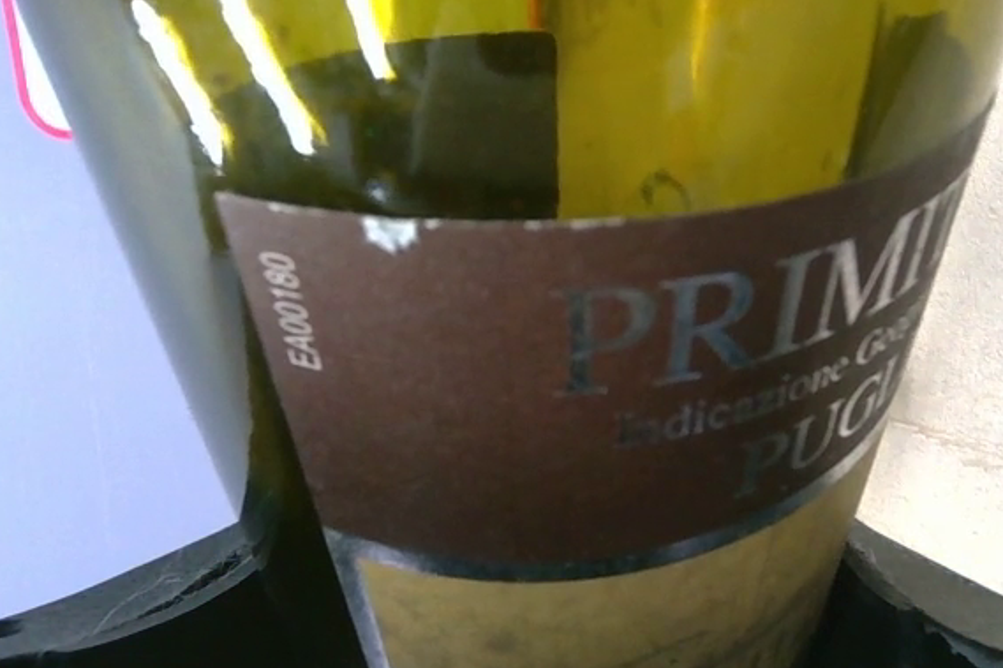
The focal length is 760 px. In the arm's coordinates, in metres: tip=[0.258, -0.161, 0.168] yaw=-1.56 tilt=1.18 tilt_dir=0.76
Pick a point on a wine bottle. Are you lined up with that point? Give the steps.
Wine bottle: pixel (529, 175)
Spot straight below the gripper: (1000, 422)
Offset right in the picture ≈ 0.084 m, after correcting for the viewing angle (in raw pixels, the point is left of the landing spot)
Offset up in the picture ≈ 0.045 m
Picture right, in the arm's axes = (cos(yaw), sin(yaw)) = (cos(-1.56), sin(-1.56)) = (0.011, -1.000)
Picture up, in the arm's axes = (-sin(yaw), cos(yaw)) = (1.000, 0.011)
Move = offset right × picture right + offset up × picture up = 0.084 × (0.011, -1.000) + 0.045 × (1.000, 0.011) = (0.046, -0.084) m
Goal = tip + move = (0.258, -0.161) + (0.046, -0.084) = (0.304, -0.245) m
Distance to move = √(0.046² + (-0.084)²) = 0.096 m
Lined up (within 0.02 m)? 0.096 ≥ 0.02, so no
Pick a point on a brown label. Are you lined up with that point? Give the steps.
Brown label: pixel (580, 392)
Spot straight below the gripper: (1000, 422)
Offset right in the picture ≈ 0.080 m, after correcting for the viewing angle (in raw pixels, the point is left of the landing spot)
Offset up in the picture ≈ 0.030 m
Picture right, in the arm's axes = (cos(yaw), sin(yaw)) = (cos(-1.56), sin(-1.56)) = (0.011, -1.000)
Picture up, in the arm's axes = (-sin(yaw), cos(yaw)) = (1.000, 0.011)
Move = offset right × picture right + offset up × picture up = 0.080 × (0.011, -1.000) + 0.030 × (1.000, 0.011) = (0.031, -0.080) m
Goal = tip + move = (0.258, -0.161) + (0.031, -0.080) = (0.289, -0.241) m
Distance to move = √(0.031² + (-0.080)²) = 0.086 m
Lined up (within 0.02 m)? 0.086 ≥ 0.02, so no
